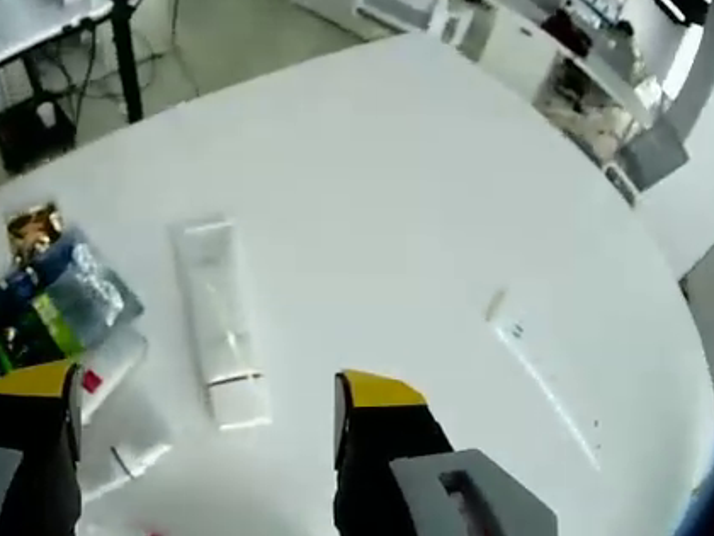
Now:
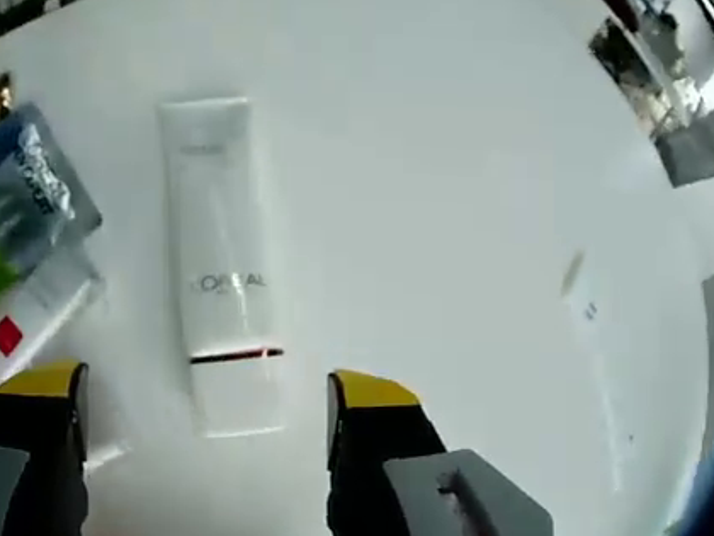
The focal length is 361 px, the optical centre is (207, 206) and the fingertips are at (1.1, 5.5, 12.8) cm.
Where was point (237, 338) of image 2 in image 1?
[234, 370]
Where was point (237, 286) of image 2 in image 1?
[232, 341]
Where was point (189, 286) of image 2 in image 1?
[204, 342]
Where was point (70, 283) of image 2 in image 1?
[130, 347]
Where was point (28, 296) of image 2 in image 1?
[102, 358]
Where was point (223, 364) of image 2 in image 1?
[228, 385]
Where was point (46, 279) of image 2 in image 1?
[113, 346]
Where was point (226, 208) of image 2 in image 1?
[222, 296]
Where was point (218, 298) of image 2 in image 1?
[221, 348]
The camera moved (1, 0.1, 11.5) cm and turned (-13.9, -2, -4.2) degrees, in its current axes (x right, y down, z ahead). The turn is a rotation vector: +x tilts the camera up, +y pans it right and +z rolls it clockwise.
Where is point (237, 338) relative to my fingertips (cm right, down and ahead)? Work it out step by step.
In image 1: (234, 370)
Lens distortion: too large to triangulate
Depth by eye ≈ 14.1 cm
Right of the camera ≈ 1.2 cm
Down from the camera ≈ 5.4 cm
Offset = (right, down, depth) − fingertips = (1.2, 5.4, 14.1) − (1.1, 5.5, 12.8) = (0.1, -0.1, 1.3) cm
Between the fingers? maybe
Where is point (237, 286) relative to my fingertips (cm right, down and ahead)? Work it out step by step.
In image 1: (232, 341)
Lens distortion: too large to triangulate
Depth by eye ≈ 15.4 cm
Right of the camera = (x − centre x) × depth / focal length = (237 − 207) × 15.4 / 361 = 1.3 cm
Down from the camera = (y − centre y) × depth / focal length = (286 − 206) × 15.4 / 361 = 3.4 cm
Offset = (right, down, depth) − fingertips = (1.3, 3.4, 15.4) − (1.1, 5.5, 12.8) = (0.2, -2.1, 2.6) cm
Between the fingers? no
